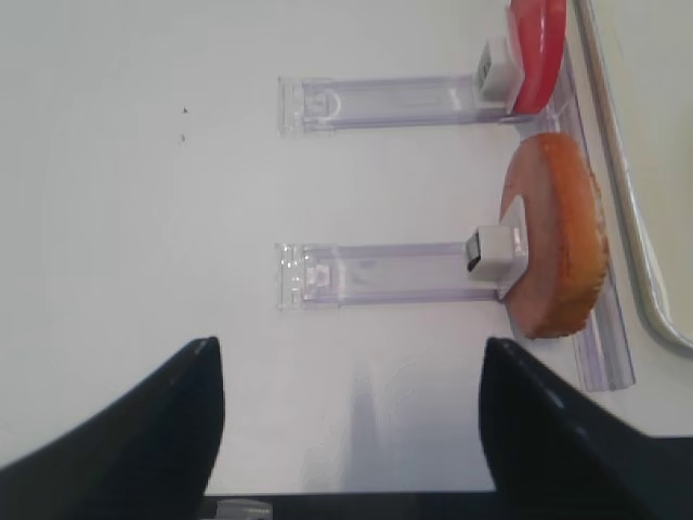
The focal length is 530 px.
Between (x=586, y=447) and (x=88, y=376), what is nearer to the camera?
(x=586, y=447)

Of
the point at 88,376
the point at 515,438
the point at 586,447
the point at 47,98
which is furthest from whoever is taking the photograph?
the point at 47,98

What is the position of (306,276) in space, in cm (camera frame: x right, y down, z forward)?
(-2.4, 2.4, 30.6)

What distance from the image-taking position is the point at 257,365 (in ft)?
0.949

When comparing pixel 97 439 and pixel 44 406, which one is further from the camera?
pixel 44 406

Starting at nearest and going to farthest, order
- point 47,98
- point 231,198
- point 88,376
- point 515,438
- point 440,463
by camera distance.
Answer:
1. point 515,438
2. point 440,463
3. point 88,376
4. point 231,198
5. point 47,98

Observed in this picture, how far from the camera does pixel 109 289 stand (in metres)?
0.308

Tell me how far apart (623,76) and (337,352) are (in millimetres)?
253

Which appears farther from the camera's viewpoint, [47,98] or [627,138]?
[47,98]

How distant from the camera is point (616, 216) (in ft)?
1.019

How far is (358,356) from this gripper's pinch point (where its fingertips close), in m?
0.172

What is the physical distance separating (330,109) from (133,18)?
16.0 cm

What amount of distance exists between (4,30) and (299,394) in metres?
0.331

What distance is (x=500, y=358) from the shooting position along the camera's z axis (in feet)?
0.340

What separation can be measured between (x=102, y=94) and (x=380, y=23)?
193mm

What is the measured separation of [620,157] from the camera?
31.7 cm

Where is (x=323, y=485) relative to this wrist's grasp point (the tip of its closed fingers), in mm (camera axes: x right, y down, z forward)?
(-13, 97, 146)

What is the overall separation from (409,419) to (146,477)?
0.216 metres

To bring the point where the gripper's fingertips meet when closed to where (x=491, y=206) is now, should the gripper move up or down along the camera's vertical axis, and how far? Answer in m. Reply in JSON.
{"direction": "up", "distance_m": 0.046}

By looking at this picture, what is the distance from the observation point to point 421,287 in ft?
0.987

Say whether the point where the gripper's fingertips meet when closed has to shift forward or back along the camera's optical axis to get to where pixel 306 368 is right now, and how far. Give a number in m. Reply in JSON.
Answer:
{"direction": "forward", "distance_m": 0.166}

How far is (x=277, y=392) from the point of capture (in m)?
0.284

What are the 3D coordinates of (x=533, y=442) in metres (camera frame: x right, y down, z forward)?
(0.031, 0.035, 0.090)

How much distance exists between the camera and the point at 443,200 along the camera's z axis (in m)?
0.319

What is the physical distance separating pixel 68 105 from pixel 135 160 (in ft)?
0.215

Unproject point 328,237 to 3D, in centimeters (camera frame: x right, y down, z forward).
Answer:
(-1.1, 0.1, 31.4)

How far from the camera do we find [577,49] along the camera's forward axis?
0.349 meters
